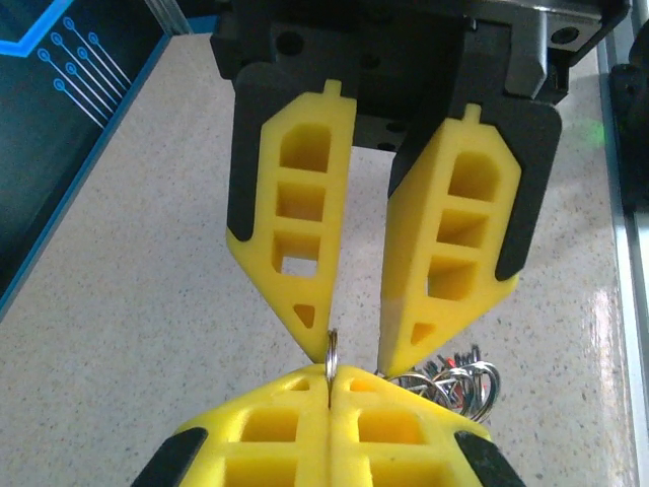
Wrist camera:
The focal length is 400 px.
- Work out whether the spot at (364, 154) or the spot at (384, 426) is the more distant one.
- Out of the spot at (364, 154) and the spot at (384, 426), the one further from the camera is the spot at (364, 154).
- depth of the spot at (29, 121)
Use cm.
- The spot at (29, 121) has a depth from the camera of 57.2 cm.
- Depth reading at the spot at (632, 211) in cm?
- The range from the camera to the spot at (632, 211) is 38.0 cm.
